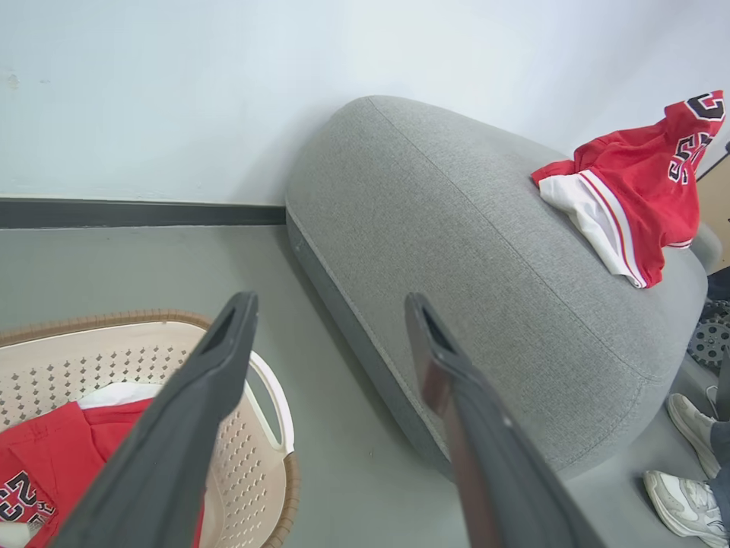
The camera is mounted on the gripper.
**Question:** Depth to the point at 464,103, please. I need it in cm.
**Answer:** Approximately 74.2 centimeters

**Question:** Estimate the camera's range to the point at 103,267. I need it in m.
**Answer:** Approximately 0.455 meters

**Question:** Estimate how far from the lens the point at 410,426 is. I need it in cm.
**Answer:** Approximately 47.3 centimeters

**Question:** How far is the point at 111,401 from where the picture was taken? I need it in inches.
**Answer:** Approximately 12.8 inches

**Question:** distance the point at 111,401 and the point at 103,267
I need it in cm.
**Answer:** Approximately 21.5 centimeters

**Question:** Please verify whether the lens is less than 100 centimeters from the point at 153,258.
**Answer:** Yes

